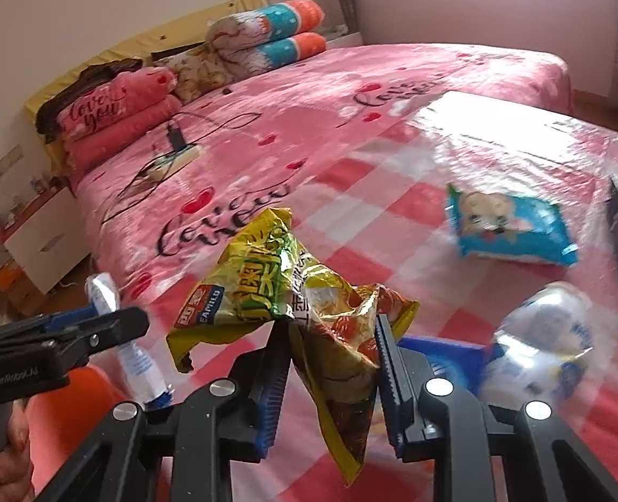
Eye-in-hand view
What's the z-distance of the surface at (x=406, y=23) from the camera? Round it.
I'd say 217 centimeters.
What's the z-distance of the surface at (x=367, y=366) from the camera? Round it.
I'd say 9 centimeters.
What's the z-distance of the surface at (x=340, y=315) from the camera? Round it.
I'd say 11 centimeters.
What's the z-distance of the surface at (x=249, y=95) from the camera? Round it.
I'd say 128 centimeters.
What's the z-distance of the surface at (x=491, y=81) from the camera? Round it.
I'd say 74 centimeters.
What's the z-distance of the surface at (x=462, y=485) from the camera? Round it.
I'd say 4 centimeters.
